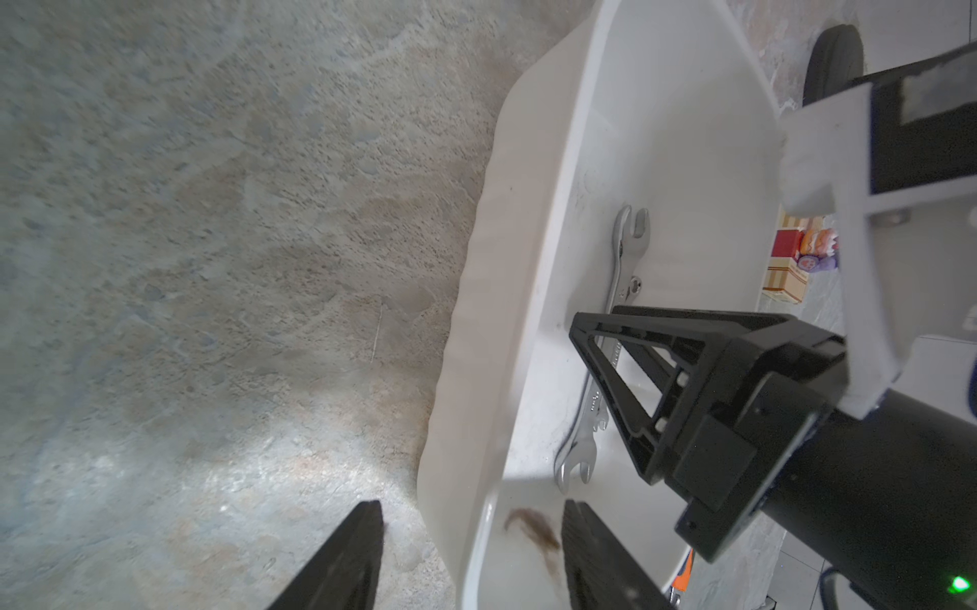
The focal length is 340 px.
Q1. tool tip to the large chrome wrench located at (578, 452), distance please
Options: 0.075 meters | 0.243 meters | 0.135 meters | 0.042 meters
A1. 0.135 meters

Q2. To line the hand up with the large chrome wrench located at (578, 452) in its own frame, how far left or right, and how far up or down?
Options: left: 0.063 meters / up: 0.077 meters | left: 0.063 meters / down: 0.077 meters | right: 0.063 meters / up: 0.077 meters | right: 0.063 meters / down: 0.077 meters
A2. right: 0.063 meters / down: 0.077 meters

